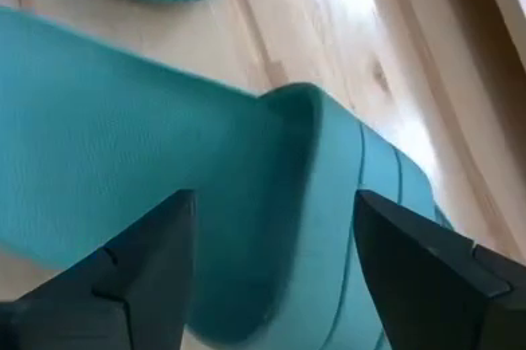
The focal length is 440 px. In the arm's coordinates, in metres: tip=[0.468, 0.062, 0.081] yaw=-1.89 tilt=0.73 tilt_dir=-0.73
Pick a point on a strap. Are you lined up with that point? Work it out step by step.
Strap: at (314, 162)
Where the gripper would land if lowered straight down: (226, 222)
Offset right in the image ≈ 0.022 m
Offset up in the image ≈ 0.018 m
Image right, in the arm's axes = (cos(yaw), sin(yaw)) = (cos(-1.89), sin(-1.89)) = (-0.314, -0.949)
Image up, in the arm's axes = (-sin(yaw), cos(yaw)) = (0.949, -0.314)
Move = offset right · image right + offset up · image up = 0.022 · (-0.314, -0.949) + 0.018 · (0.949, -0.314) = (0.010, -0.027) m
New position = tip + move = (0.468, 0.062) + (0.010, -0.027) = (0.478, 0.035) m
Distance to move = √(0.010² + (-0.027)²) = 0.029 m
Lined up (within 0.02 m)? 0.029 ≥ 0.02, so no
